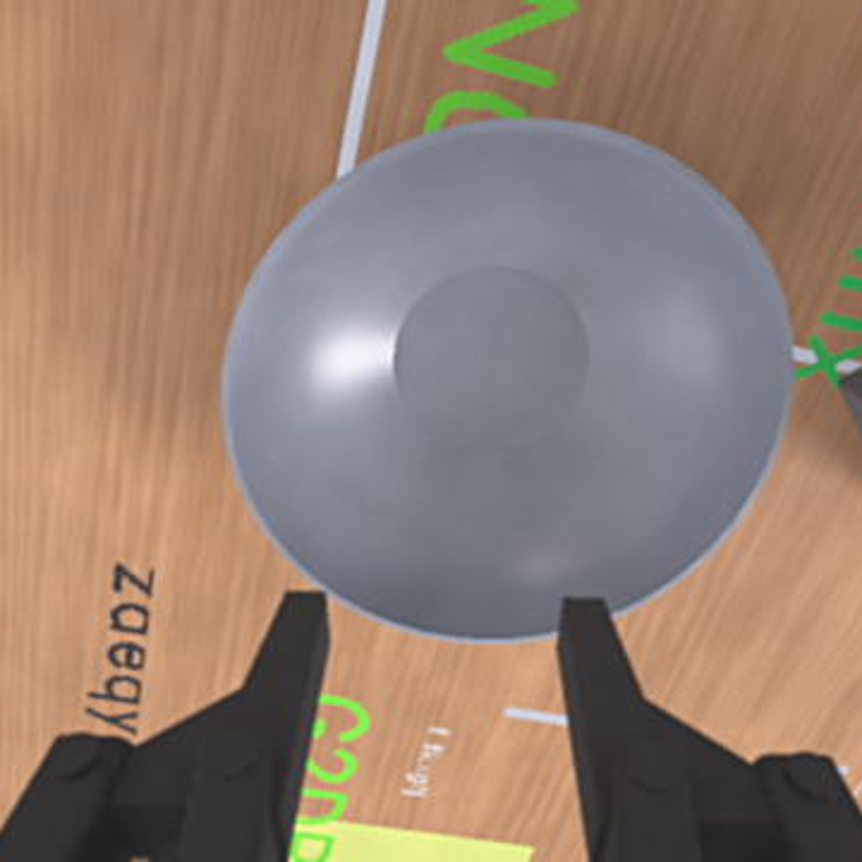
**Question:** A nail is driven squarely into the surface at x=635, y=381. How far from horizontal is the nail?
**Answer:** About 59°.

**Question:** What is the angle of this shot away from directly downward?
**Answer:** About 26°.

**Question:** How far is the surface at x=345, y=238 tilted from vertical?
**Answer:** About 46°.

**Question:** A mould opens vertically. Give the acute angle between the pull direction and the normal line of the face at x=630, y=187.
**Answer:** About 52°.

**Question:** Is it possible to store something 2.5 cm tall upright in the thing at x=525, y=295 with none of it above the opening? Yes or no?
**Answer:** Yes.

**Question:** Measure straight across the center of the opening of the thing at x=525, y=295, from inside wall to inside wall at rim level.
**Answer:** About 13.4 cm.

